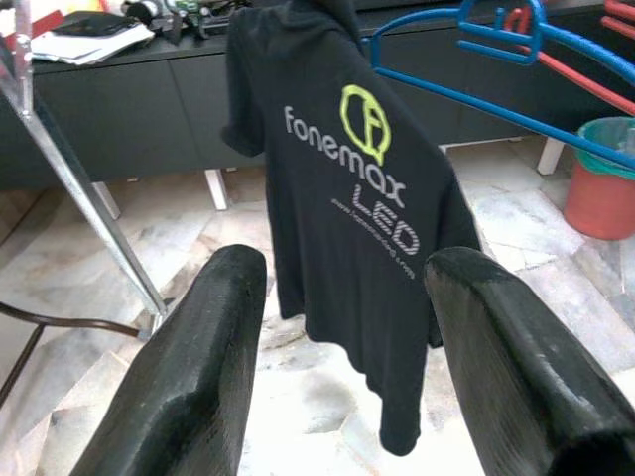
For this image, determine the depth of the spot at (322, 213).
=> ~50.6 centimetres
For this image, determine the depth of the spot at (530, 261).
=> ~108.5 centimetres
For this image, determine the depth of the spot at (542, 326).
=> ~6.3 centimetres
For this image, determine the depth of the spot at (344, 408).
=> ~84.4 centimetres
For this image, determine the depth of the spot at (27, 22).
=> ~39.8 centimetres
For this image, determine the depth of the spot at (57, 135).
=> ~49.4 centimetres
